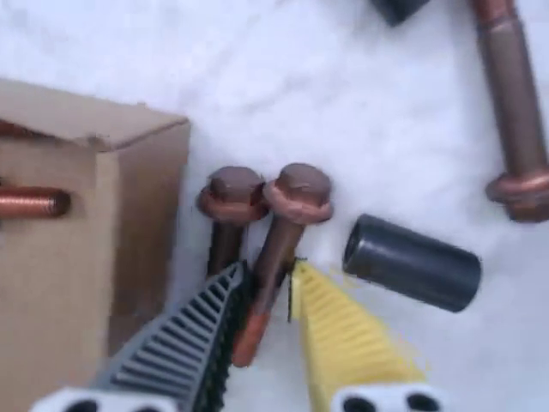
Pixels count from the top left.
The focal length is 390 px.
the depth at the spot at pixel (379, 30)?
I'd say 103 mm.
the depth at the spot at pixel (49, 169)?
I'd say 127 mm.
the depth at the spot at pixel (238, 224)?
I'd say 120 mm.
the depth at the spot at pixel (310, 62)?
I'd say 108 mm.
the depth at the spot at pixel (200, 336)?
I'd say 94 mm.
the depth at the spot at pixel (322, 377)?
I'd say 84 mm.
